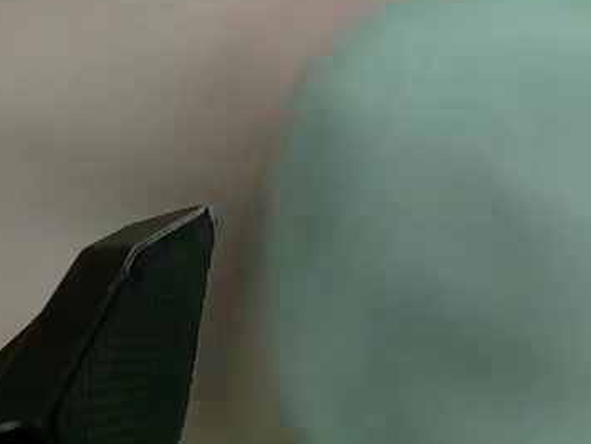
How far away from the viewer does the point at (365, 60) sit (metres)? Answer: 0.171 m.
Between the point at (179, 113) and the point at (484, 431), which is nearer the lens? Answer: The point at (484, 431).
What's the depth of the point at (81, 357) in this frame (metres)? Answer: 0.065 m.
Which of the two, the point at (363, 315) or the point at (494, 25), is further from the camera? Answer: The point at (494, 25).
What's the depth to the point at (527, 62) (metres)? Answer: 0.180 m.
